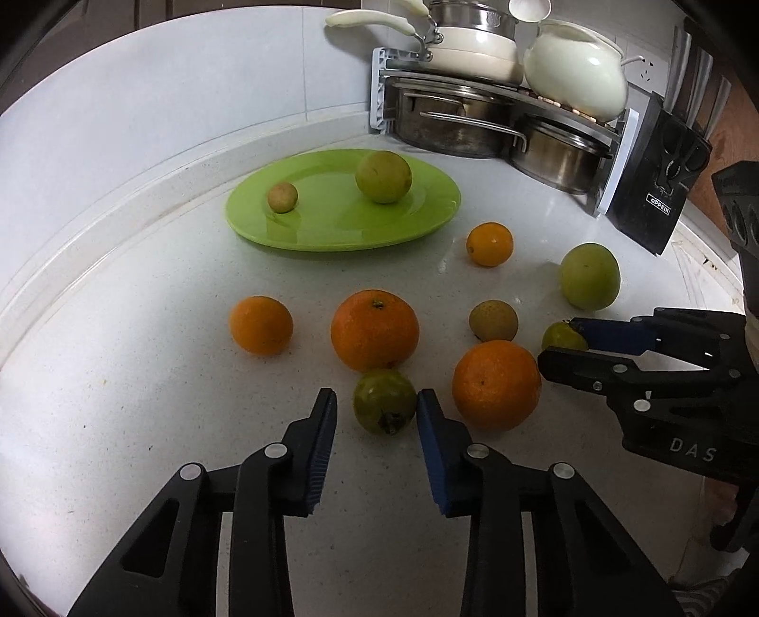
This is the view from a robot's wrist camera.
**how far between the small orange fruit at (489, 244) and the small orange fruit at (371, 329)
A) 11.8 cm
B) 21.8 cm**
A) 11.8 cm

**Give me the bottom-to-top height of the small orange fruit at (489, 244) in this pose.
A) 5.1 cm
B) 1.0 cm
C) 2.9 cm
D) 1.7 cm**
C) 2.9 cm

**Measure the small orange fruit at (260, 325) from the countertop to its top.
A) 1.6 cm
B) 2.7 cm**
B) 2.7 cm

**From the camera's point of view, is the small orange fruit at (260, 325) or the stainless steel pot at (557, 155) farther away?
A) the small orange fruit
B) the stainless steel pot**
B) the stainless steel pot

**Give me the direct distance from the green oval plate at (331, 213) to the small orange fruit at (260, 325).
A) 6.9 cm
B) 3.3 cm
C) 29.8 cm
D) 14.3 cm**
D) 14.3 cm

